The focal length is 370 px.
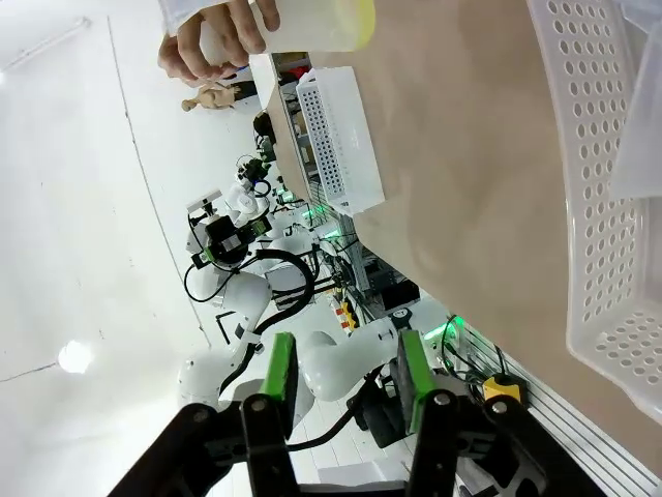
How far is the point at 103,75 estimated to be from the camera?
3731mm

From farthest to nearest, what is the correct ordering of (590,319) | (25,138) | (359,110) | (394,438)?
(25,138) > (394,438) > (359,110) > (590,319)

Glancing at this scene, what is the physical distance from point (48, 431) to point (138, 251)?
2.779 meters

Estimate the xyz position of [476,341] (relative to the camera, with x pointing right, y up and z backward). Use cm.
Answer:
(33.8, -20.1, -82.7)

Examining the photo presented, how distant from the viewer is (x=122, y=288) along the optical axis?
4.353m

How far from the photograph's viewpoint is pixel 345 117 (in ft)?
2.145

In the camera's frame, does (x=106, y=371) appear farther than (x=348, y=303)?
Yes

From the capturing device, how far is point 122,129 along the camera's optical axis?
3991 millimetres

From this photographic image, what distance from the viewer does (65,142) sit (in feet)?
12.175

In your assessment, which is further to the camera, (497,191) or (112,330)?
(112,330)

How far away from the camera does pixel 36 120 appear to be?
347.3cm

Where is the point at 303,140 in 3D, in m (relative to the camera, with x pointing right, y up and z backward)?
(-0.142, 0.553, -1.736)

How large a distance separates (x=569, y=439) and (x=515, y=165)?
52.2cm

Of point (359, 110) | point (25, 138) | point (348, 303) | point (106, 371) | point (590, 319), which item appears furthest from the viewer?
point (106, 371)

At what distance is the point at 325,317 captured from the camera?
4.057 m

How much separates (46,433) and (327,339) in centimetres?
488.1

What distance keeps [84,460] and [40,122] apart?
4.142 meters

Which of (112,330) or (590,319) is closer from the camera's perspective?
(590,319)

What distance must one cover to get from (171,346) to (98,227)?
1.886 m

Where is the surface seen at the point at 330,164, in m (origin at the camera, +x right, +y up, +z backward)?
(-0.007, 0.211, -0.846)

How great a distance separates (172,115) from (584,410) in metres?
4.927

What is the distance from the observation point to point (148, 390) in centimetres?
454.3

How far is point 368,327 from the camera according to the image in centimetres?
88.7
